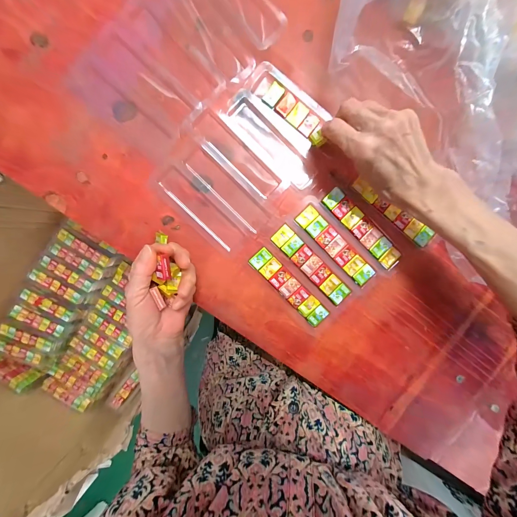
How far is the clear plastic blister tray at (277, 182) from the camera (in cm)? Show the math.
Opposite edges: (202, 105), (375, 276)
True size ~ 29.8 cm
Size in pixels = sqrt((375 - 202)**2 + (276 - 105)**2) = 243 px
Focal length ~ 240 px
Depth = focal length * true size / size in pixels = 240 * 29.8 / 243 = 29.4 cm
